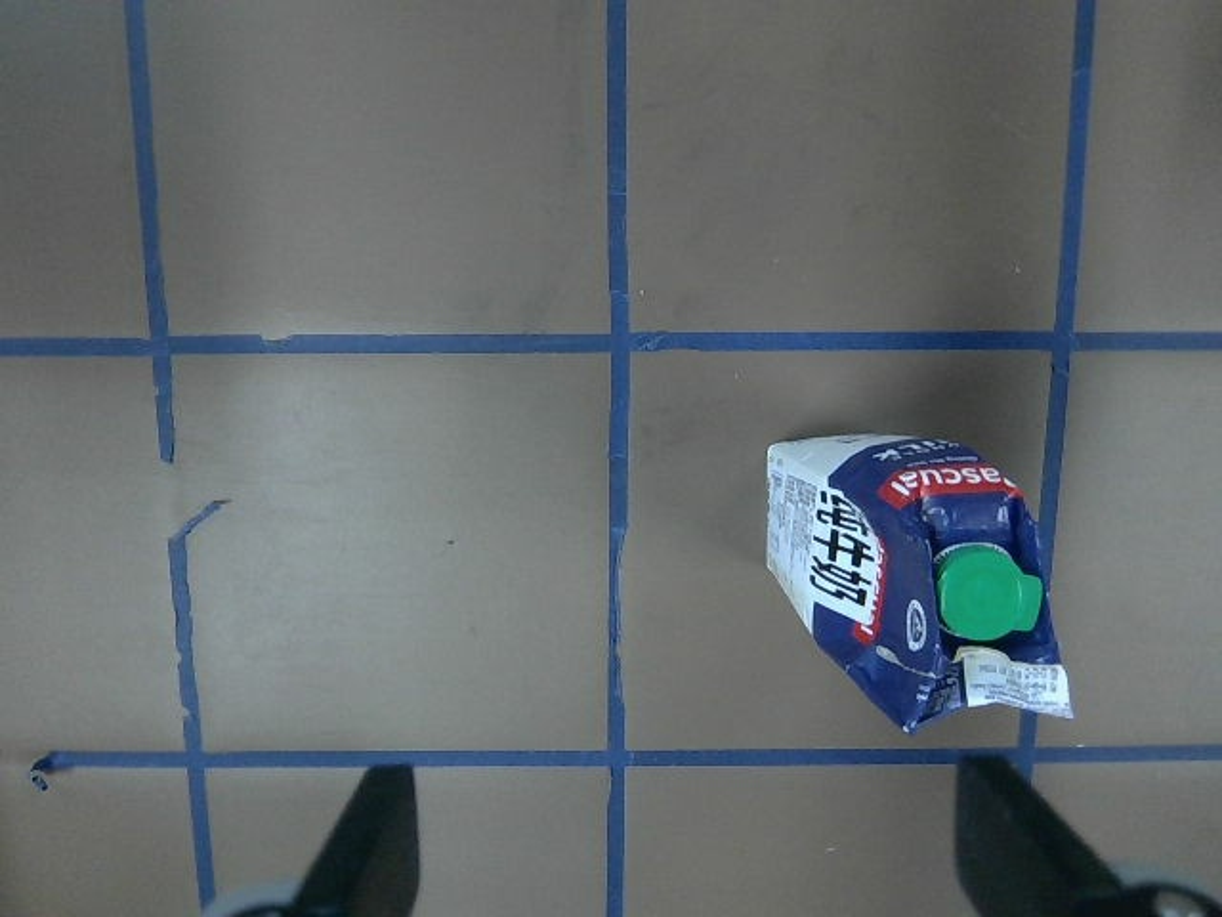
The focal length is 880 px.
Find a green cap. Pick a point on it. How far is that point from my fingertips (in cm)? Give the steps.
Where the fingertips would meet: pixel (682, 784), depth ≈ 16.0 cm
Green cap: pixel (990, 600), depth ≈ 30.1 cm
Forward = object depth − fingertip depth = 30.1 − 16.0 = 14.1 cm
Right of the fingertips ≈ 11.5 cm
Down from the fingertips ≈ -0.9 cm
Distance = √(forward² + right² + down²) = √(14.1² + 11.5² + (-0.9)²) = 18.2 cm
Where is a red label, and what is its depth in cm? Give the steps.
Location: (905, 486)
Edges: (878, 491), (1004, 477)
Apparent size = √((1004 − 878)² + (491 − 477)²) = 127 px
True size ≈ 4.5 cm
Depth = focal length × true size ÷ apparent size = 880 × 4.5 ÷ 127 = 31.2 cm
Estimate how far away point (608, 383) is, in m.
0.479
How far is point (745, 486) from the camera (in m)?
0.490
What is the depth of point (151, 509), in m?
0.489
